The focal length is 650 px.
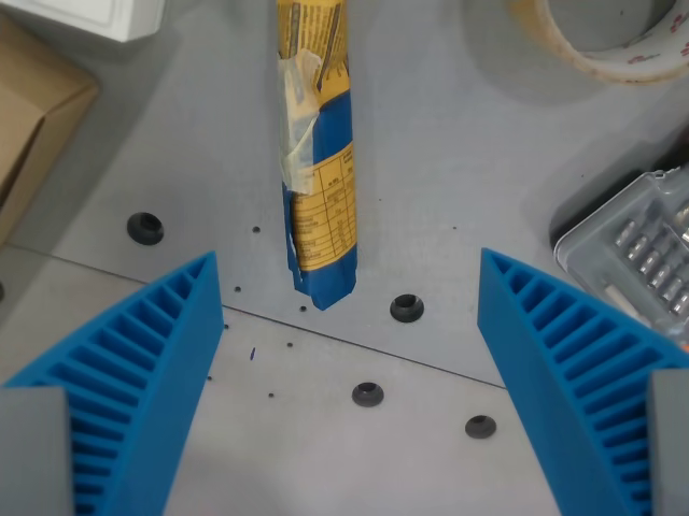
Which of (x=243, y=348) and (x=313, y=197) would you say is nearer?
(x=313, y=197)

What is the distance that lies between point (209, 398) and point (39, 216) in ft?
0.44

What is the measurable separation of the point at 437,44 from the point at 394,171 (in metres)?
0.06

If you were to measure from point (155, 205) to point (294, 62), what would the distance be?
0.361ft

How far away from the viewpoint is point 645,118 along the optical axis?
0.990 feet

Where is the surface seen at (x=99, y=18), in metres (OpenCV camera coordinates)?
(-0.090, -0.089, 0.238)

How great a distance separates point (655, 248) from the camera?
12.18 inches

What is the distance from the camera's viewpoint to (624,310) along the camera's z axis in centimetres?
31.9

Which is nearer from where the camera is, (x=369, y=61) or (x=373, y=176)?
(x=369, y=61)

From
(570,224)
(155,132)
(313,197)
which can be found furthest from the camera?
(570,224)

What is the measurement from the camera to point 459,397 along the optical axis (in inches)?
14.66

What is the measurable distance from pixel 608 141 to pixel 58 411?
0.28 meters

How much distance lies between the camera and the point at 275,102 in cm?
29.7

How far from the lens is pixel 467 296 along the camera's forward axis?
343 mm

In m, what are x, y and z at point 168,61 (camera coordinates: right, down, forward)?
(-0.079, -0.090, 0.289)

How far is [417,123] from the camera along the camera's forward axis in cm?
30.1

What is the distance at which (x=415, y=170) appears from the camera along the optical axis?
31.2 centimetres

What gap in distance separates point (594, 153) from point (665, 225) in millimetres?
47

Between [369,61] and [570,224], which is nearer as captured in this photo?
[369,61]

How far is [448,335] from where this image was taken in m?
0.35

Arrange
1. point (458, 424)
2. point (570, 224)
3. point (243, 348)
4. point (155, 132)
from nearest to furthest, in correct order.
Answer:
point (155, 132) → point (570, 224) → point (243, 348) → point (458, 424)

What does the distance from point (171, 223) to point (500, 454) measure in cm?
23.3

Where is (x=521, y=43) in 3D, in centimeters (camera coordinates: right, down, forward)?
(7.6, -9.7, 28.6)
